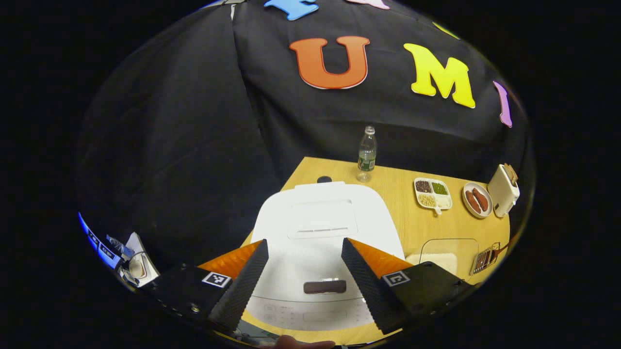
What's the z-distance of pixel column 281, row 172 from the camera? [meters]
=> About 0.856 meters.
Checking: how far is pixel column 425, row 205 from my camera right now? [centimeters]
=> It's 35.3 centimeters away.
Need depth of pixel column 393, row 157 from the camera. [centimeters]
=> I'd estimate 58.8 centimeters.
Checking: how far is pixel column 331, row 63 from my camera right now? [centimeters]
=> Close to 42.8 centimeters.
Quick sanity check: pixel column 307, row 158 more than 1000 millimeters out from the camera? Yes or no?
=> no
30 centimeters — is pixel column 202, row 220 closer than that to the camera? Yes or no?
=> no
